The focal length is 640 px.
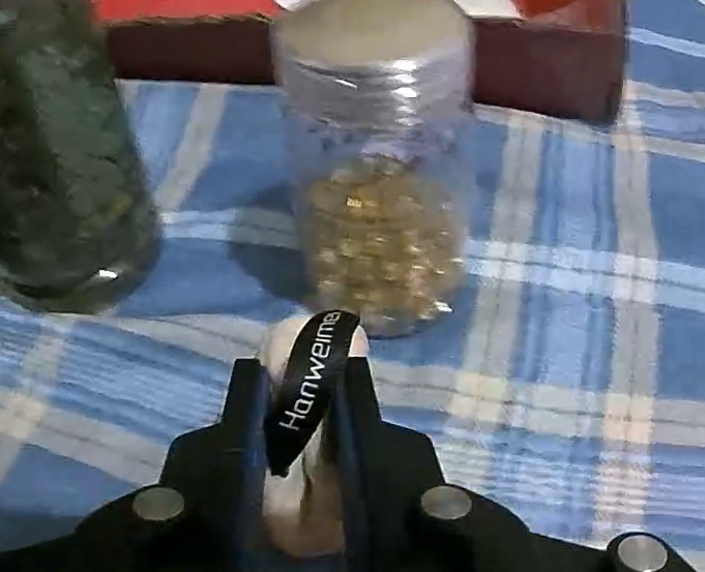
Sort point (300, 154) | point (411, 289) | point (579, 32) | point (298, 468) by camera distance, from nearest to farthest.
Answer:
point (298, 468)
point (300, 154)
point (411, 289)
point (579, 32)

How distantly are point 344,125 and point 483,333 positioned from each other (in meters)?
0.070

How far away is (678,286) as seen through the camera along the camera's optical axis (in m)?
0.165

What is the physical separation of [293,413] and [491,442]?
5.5 centimetres

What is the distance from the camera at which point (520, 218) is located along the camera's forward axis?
0.613ft

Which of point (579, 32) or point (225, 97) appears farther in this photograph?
point (225, 97)

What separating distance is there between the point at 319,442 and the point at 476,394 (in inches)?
2.01

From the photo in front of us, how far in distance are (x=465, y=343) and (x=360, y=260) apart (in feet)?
0.117

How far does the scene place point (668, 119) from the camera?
21.7cm

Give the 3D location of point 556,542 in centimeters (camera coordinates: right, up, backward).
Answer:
(2.8, -3.5, -7.9)

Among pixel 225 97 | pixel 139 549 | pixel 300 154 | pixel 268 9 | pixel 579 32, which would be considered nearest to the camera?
pixel 139 549

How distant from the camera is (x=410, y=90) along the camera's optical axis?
115mm

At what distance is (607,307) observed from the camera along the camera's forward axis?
163mm

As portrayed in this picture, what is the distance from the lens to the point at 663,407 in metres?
0.143

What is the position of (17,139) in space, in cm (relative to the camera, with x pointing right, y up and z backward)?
(-7.9, 3.3, -13.3)

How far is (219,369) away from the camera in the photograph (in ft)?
0.525

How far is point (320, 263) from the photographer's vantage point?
15.9cm

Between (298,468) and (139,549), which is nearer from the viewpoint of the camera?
(139,549)

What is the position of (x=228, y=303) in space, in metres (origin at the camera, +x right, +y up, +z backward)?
(-0.035, -0.005, -0.177)

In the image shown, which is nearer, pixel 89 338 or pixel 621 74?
pixel 89 338

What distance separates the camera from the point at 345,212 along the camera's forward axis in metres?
0.142

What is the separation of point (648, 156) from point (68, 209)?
18.5 centimetres

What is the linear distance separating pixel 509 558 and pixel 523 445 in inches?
2.89
